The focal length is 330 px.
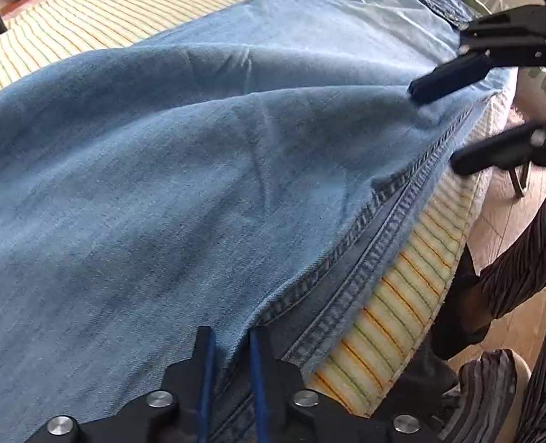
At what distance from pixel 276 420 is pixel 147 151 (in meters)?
0.128

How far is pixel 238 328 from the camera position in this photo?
0.119 m

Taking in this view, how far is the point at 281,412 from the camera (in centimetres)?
7.3

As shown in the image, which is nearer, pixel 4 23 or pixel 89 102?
pixel 89 102

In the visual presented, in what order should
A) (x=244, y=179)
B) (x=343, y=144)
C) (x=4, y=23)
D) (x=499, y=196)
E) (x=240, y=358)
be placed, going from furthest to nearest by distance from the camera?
1. (x=499, y=196)
2. (x=4, y=23)
3. (x=343, y=144)
4. (x=244, y=179)
5. (x=240, y=358)

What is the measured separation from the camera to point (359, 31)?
0.908 feet

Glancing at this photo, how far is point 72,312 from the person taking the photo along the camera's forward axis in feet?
0.366

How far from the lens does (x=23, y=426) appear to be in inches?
3.32

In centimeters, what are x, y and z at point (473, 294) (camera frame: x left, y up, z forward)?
(-30.2, -10.0, 41.3)

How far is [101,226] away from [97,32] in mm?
217

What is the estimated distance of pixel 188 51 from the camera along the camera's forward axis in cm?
17.1

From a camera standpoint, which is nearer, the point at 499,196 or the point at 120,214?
the point at 120,214

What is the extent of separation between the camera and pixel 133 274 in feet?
0.402

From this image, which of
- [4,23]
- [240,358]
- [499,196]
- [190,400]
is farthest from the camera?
[499,196]

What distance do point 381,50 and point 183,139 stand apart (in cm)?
22.0

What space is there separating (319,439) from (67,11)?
0.417 metres

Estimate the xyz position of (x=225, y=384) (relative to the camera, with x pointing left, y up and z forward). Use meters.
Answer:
(0.017, -0.060, 0.109)

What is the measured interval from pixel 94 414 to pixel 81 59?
181mm

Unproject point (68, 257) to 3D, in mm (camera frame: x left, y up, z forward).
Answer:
(86, -14, 119)

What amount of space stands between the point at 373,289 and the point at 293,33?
0.722 ft

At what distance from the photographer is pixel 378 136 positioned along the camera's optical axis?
0.181 metres

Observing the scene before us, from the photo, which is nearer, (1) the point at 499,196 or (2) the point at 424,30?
(2) the point at 424,30

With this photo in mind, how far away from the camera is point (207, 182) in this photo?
0.145 meters
